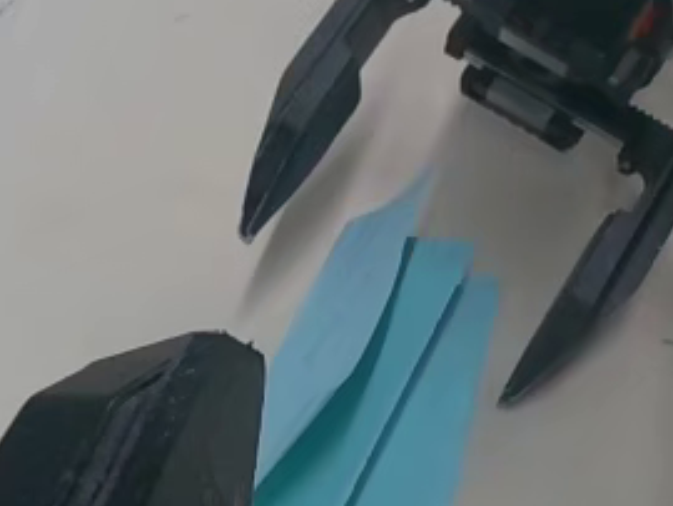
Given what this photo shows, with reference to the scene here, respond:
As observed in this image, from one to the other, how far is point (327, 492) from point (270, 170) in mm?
81

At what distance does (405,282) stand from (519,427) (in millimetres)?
50

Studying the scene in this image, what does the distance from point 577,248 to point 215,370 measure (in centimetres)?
18.3

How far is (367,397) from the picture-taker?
0.759 ft

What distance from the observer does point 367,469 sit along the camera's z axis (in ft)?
0.727

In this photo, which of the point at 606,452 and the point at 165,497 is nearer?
the point at 165,497

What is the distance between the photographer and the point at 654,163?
0.220 m

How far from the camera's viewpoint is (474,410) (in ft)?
0.746

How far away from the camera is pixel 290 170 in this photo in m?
0.251

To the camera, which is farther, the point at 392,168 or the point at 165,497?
the point at 392,168

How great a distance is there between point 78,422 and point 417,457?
0.156m

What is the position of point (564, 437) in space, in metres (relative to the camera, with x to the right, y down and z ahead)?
(0.052, 0.042, 0.219)

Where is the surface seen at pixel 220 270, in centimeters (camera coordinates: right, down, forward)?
(-3.0, 0.5, 26.4)

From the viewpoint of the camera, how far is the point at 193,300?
259 mm

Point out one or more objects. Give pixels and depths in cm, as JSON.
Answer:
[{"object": "paper", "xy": [350, 429], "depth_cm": 22.6}]

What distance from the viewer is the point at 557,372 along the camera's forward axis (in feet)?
0.751

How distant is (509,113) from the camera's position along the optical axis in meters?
0.240
